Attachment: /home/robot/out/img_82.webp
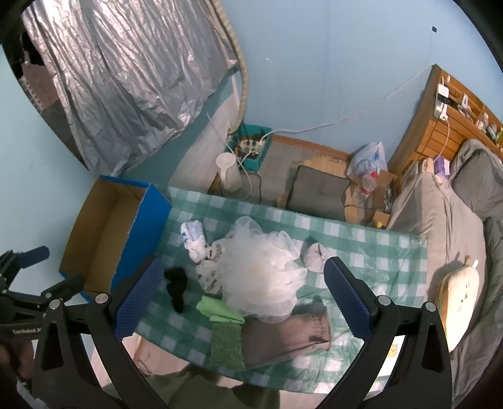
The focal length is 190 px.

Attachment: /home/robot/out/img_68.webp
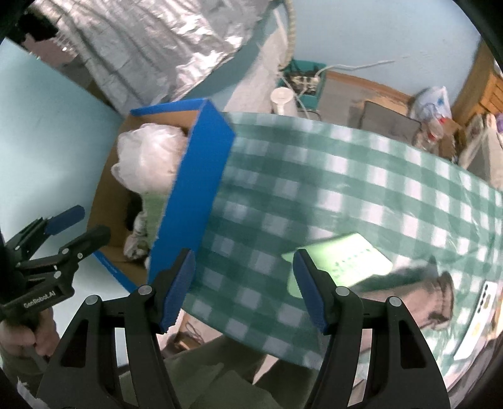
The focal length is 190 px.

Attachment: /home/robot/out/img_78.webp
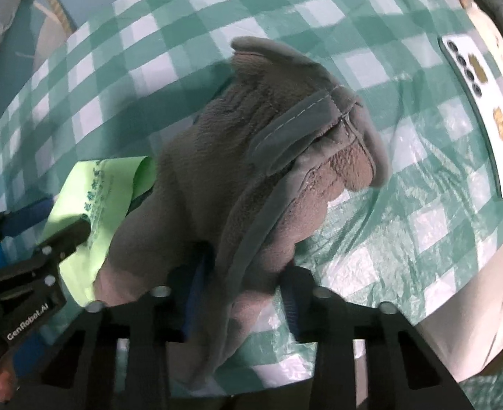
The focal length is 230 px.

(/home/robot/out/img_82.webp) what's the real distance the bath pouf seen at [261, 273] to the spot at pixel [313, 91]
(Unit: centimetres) 125.9 cm
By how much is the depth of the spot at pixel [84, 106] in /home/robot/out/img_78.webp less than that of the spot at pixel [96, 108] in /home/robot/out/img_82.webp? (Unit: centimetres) 23.5 cm
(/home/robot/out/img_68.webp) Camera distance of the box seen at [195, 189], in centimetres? 27.3 cm
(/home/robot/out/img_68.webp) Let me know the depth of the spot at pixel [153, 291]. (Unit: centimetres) 7.2 cm
